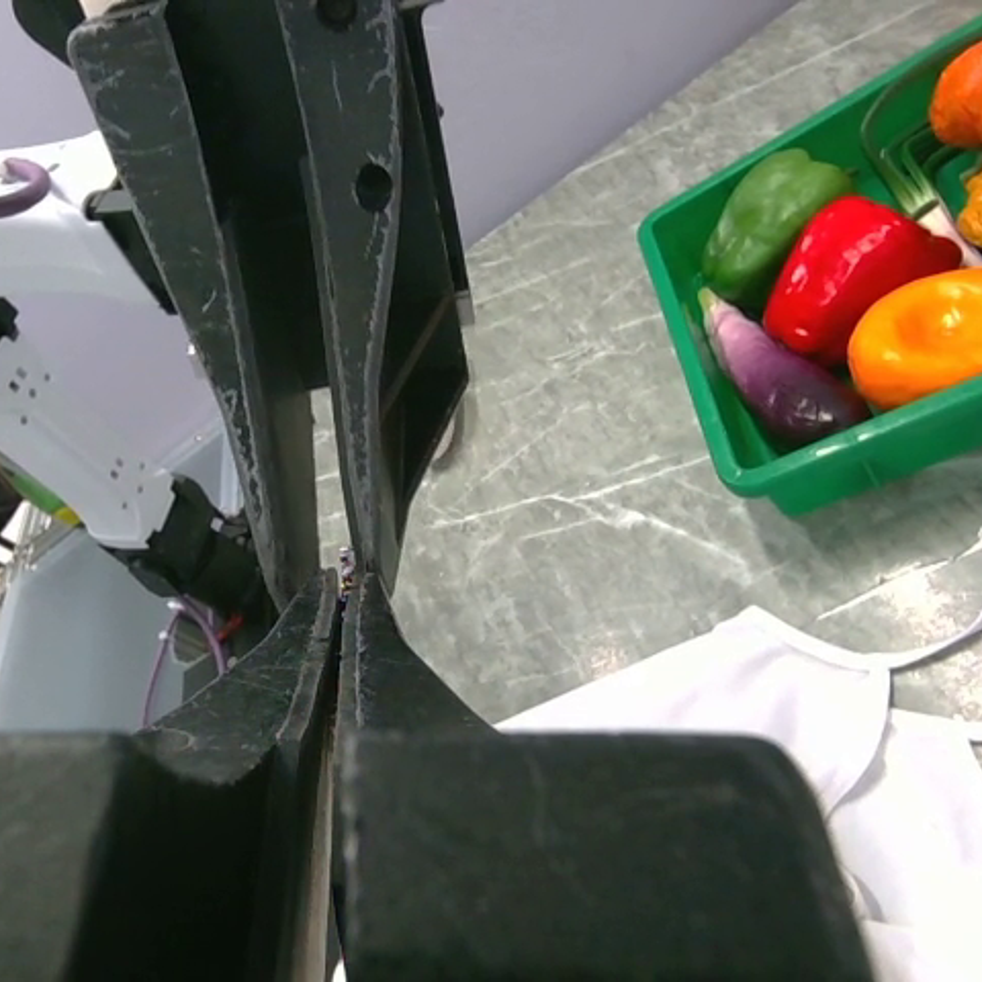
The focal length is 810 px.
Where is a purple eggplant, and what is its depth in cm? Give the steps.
Pixel: (800, 404)
Endpoints: (748, 407), (788, 350)
Apparent size = √((788 − 748)² + (407 − 350)²) = 70 px
Actual size ≈ 3.9 cm
Distance = focal length × actual size / apparent size = 810 × 3.9 / 70 = 45.1 cm
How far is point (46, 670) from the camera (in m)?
0.944
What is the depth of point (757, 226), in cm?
48.0
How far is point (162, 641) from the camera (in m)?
0.792
